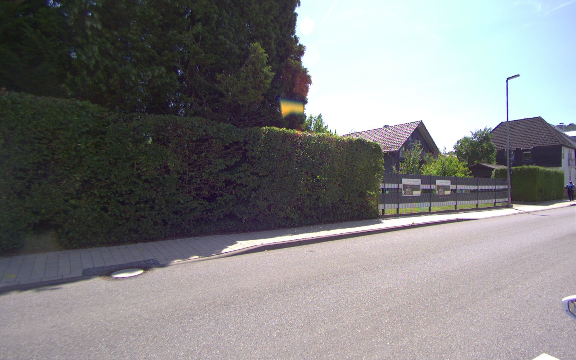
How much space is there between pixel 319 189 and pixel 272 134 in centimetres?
243

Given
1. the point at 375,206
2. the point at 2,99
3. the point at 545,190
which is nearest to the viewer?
the point at 2,99

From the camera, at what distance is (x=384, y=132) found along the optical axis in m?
38.8

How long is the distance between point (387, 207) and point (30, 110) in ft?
39.9

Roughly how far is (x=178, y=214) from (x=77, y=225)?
6.55 ft

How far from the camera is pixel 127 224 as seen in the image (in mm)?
6405

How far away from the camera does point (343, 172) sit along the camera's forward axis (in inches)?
400

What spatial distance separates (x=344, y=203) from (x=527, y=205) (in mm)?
15237

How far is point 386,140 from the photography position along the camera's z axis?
1434 inches

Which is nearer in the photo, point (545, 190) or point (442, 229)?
point (442, 229)

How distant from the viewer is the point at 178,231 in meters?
7.13

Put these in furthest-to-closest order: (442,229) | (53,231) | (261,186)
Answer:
(442,229) > (261,186) > (53,231)

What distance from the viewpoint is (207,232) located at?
7512mm

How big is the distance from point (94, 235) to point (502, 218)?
13959 millimetres

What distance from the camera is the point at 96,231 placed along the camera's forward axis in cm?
606

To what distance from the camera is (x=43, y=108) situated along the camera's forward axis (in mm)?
5346

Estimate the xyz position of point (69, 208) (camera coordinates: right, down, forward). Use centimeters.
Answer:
(-430, 50, 574)

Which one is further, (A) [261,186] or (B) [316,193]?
(B) [316,193]

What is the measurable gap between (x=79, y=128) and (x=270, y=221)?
4.93 metres

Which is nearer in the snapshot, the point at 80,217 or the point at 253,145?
the point at 80,217

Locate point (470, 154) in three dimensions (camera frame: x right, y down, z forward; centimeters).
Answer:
(2114, -305, 3455)

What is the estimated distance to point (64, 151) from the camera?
564 centimetres

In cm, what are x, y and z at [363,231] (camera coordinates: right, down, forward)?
(206, 134, 837)
